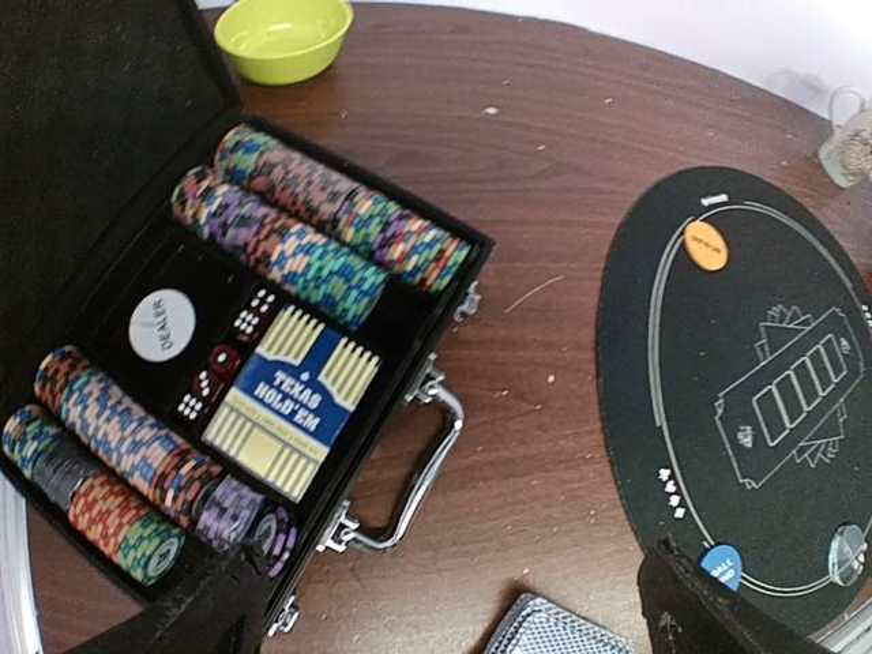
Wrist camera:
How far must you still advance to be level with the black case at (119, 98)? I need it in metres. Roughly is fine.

0.18

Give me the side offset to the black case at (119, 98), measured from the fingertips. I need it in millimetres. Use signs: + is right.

-202

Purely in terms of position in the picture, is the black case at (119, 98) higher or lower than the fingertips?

higher

